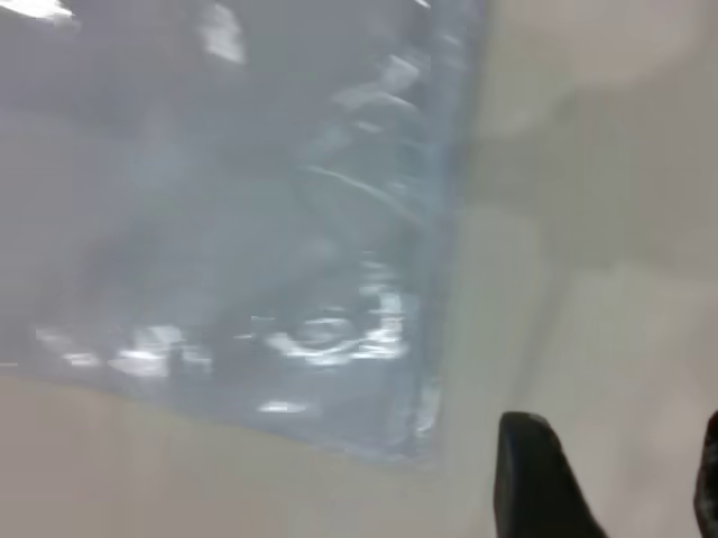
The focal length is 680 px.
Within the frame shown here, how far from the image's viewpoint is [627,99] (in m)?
0.203

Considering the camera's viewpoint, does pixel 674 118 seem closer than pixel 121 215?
Yes

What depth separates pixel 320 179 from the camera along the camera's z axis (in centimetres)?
23.5

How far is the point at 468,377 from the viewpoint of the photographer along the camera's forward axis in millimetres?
261

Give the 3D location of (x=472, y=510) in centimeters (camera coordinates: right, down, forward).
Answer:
(5.1, 10.0, 29.0)

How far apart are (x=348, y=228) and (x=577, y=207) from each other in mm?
77

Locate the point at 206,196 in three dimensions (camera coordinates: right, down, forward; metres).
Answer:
(-0.053, -0.028, 0.247)

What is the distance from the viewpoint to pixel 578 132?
0.211 metres

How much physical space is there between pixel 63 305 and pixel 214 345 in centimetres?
6.6

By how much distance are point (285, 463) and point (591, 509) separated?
0.421 ft

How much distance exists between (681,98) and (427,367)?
126 millimetres

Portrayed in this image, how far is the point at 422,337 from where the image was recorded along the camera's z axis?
257 mm

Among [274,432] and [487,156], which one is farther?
[274,432]

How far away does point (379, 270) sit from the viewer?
247mm

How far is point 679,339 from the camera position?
0.235 m

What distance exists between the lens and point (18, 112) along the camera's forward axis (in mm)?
246

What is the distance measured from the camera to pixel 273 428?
293 millimetres

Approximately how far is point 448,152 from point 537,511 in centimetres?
15.1

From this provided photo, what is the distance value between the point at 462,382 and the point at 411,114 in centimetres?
10.5

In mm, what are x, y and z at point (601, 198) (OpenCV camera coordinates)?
(79, -24, 219)
